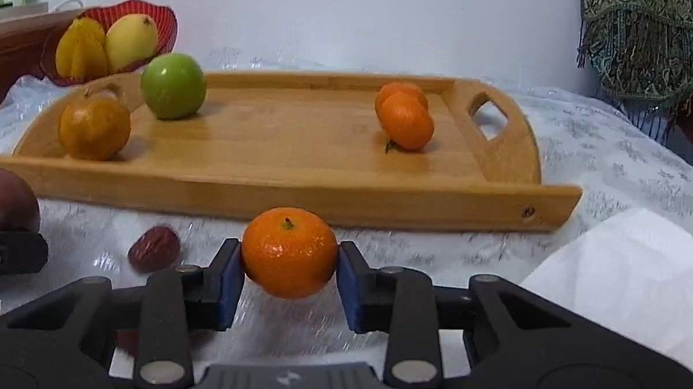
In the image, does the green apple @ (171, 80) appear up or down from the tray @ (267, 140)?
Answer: Up.
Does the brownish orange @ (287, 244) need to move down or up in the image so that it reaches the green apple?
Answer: Up.
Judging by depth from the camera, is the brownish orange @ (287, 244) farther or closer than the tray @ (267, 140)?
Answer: Closer.
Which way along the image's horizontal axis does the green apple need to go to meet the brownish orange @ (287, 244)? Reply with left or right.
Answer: Right.
